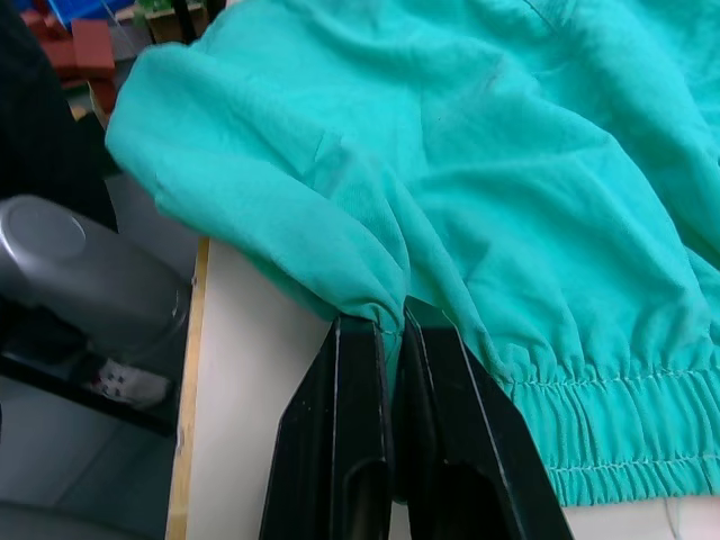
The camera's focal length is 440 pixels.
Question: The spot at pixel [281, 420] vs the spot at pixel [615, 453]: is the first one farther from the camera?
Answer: No

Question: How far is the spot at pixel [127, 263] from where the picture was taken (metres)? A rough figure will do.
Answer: 0.38m

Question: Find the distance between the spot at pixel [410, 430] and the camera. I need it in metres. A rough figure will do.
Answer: 0.07m

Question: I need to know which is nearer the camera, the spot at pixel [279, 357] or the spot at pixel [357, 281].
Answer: The spot at pixel [357, 281]

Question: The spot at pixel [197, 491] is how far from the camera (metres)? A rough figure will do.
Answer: 0.10m

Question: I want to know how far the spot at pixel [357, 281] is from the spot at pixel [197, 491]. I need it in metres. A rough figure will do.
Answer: 0.07m

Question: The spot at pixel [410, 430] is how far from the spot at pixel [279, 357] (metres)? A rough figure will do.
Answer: 0.05m

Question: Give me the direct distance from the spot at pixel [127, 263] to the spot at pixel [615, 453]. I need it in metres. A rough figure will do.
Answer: 0.39m

